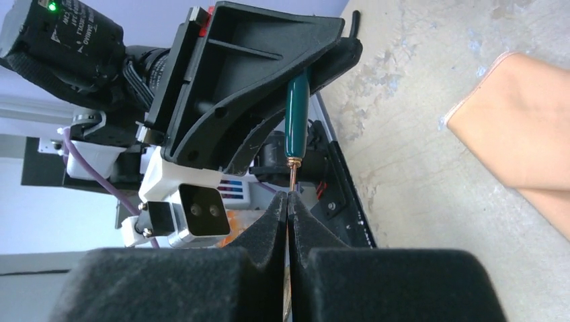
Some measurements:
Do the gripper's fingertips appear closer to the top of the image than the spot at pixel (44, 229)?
yes
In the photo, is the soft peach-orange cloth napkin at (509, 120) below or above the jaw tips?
above
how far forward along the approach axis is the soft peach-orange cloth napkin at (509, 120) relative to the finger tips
~0.12 m
